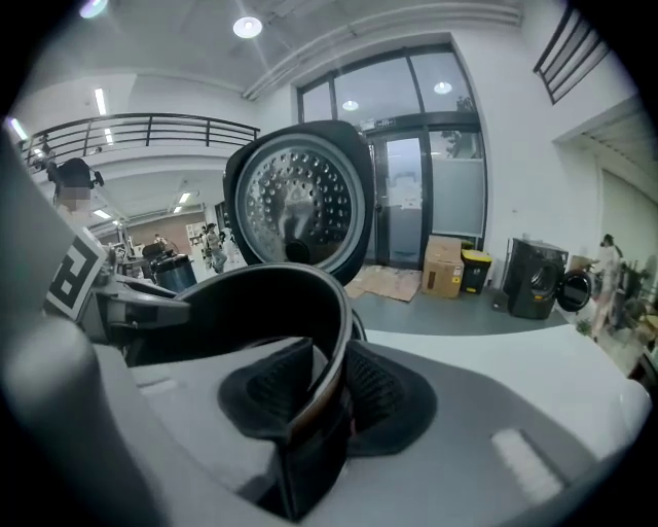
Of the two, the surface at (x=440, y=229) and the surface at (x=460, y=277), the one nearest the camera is the surface at (x=460, y=277).
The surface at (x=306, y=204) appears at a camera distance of 0.7 ft.
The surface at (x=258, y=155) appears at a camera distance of 0.6 ft.
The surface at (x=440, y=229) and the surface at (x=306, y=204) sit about 9.2 ft from each other.
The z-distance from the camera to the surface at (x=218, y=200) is 16.8 ft.
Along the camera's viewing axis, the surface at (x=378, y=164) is 7.9 ft out.
